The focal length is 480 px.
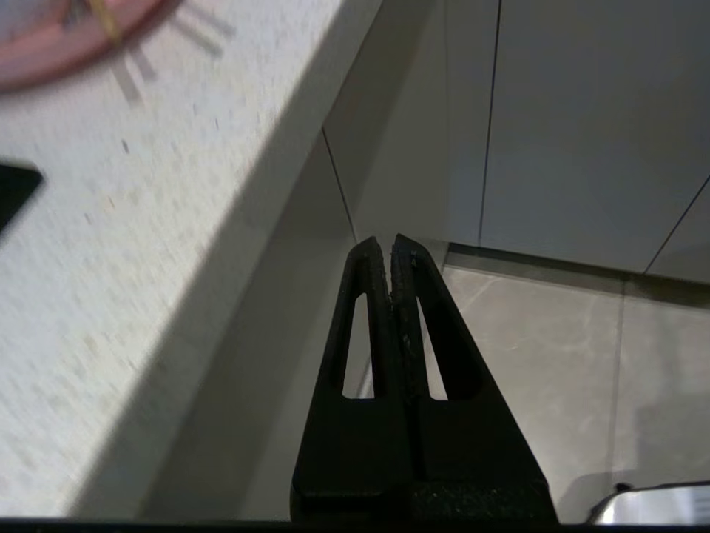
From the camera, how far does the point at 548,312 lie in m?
1.059

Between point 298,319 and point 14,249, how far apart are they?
0.180m

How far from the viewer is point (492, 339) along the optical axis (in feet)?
3.472

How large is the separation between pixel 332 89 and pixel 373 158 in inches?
6.42

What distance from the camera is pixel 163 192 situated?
20.3 cm

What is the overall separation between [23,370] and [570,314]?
1057 mm

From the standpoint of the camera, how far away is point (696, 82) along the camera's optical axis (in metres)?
0.606

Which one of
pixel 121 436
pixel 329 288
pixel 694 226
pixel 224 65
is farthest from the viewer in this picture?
pixel 694 226

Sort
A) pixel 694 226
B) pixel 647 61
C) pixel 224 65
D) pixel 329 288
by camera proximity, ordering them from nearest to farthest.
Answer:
pixel 224 65 < pixel 329 288 < pixel 647 61 < pixel 694 226

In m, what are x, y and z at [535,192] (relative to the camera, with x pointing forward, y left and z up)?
(0.870, -0.324, 0.133)

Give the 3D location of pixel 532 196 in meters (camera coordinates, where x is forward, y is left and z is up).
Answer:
(0.880, -0.321, 0.127)

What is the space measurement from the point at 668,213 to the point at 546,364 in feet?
1.217

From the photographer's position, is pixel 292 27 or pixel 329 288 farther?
pixel 329 288

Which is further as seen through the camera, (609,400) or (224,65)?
(609,400)

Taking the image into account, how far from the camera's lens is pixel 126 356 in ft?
0.547

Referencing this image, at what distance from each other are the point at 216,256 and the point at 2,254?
9.3 cm

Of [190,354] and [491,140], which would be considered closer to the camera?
[190,354]

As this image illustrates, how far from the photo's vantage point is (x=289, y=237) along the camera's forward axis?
0.973 ft

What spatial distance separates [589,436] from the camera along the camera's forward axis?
0.917 metres

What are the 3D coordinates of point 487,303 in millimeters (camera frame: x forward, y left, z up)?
(1104, -302, -86)

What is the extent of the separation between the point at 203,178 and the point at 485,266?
102.0 centimetres

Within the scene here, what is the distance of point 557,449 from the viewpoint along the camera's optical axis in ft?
3.010

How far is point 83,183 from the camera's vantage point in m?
0.211
